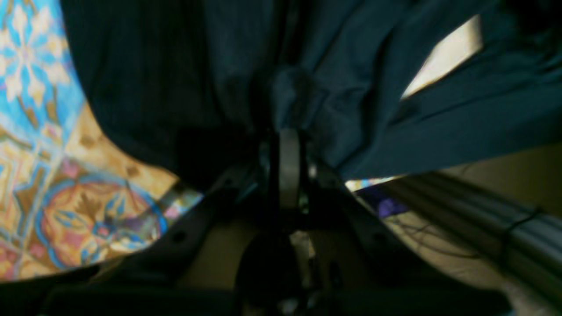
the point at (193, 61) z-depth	0.153 meters
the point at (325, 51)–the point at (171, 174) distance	0.133 meters
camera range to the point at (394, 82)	0.156 meters
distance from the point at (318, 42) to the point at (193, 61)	0.079 meters
